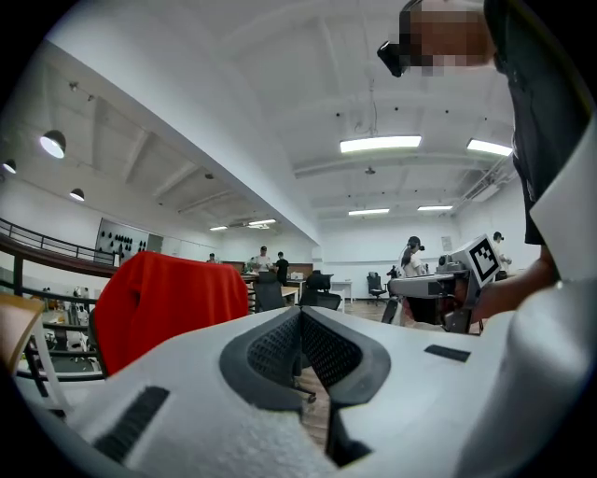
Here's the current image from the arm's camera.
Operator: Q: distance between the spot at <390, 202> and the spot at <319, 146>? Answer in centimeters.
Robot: 307.0 cm
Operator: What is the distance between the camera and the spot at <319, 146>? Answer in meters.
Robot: 2.744 m
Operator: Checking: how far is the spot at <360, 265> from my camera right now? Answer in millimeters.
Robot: 5087 mm
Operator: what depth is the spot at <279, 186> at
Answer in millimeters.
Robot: 2733 mm
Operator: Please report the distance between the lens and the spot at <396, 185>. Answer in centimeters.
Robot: 357.8 cm
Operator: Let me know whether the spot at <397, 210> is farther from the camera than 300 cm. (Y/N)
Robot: Y
